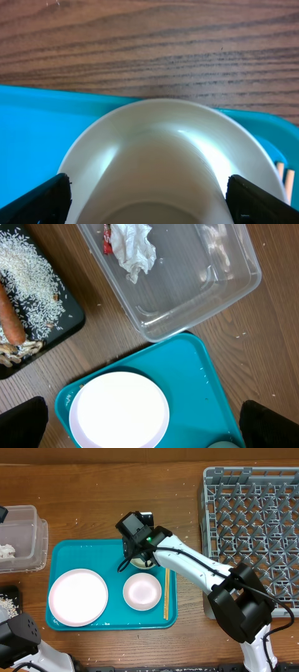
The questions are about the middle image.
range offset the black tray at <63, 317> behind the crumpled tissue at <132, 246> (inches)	1.9
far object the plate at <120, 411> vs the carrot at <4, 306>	plate
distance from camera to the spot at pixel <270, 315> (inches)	16.0
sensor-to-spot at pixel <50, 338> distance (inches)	13.7
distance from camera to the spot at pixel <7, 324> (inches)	12.2
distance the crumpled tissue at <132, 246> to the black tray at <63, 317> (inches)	6.5
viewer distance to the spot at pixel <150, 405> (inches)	15.5
